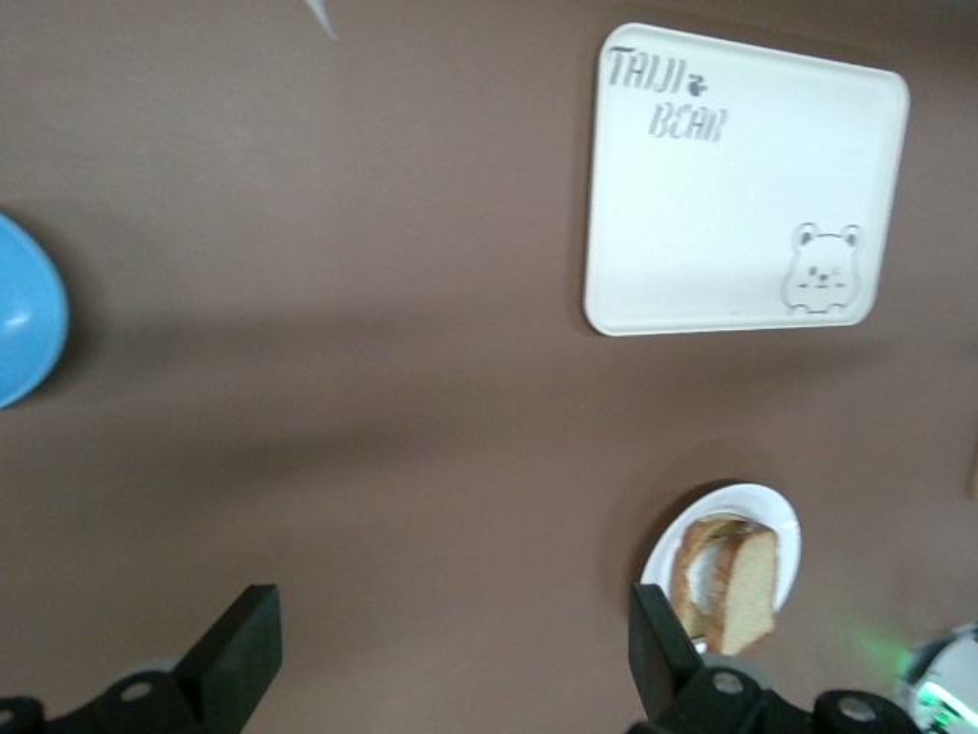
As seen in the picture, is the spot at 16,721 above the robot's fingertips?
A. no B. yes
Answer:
A.
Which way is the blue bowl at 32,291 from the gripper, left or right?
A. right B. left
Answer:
B.
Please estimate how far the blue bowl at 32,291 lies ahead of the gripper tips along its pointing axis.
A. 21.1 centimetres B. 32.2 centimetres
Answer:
A.
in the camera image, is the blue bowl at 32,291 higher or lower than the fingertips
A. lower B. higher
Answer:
B.
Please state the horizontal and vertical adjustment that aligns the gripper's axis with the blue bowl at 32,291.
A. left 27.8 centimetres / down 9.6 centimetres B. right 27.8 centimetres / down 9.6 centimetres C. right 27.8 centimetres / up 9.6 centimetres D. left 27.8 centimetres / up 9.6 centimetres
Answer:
D.
